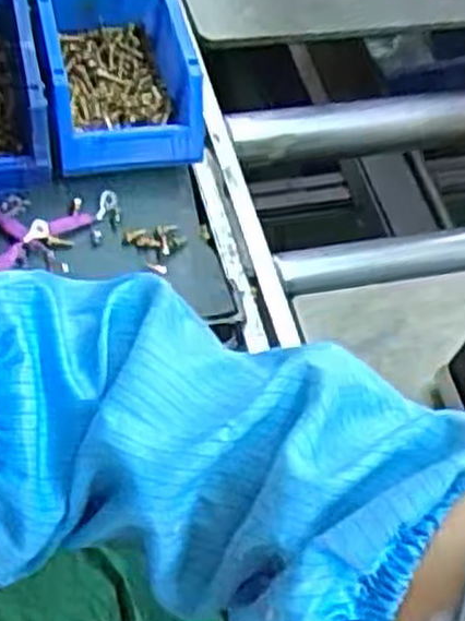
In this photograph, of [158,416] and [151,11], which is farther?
[151,11]

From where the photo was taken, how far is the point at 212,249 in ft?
2.116

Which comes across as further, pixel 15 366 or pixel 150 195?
pixel 150 195

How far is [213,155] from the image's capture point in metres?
0.720

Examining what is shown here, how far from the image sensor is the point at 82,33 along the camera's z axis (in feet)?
2.308

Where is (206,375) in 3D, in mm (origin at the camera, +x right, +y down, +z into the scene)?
(-10, 24, 314)

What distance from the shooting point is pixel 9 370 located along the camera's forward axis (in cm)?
30.4

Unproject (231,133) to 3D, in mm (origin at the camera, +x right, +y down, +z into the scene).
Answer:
(-2, -152, 760)

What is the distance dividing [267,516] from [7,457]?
0.098 metres

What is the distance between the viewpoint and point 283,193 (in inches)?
42.24

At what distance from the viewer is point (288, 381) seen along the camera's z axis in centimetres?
29.8

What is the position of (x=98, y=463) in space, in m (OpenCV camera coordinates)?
(-0.046, 0.053, 0.294)

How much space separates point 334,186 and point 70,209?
1.644 ft

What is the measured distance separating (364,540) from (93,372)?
0.399ft

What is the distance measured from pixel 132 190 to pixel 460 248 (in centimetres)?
27.3

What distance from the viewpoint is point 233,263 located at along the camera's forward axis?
2.157 feet

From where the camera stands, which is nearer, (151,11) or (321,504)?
(321,504)

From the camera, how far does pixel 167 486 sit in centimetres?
28.3

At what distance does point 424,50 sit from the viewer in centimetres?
169.7

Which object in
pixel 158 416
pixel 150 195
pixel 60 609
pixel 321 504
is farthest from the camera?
pixel 150 195

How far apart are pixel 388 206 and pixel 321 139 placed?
296 mm

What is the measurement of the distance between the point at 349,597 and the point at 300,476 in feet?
0.137

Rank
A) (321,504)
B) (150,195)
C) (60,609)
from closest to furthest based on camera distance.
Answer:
(321,504) → (60,609) → (150,195)
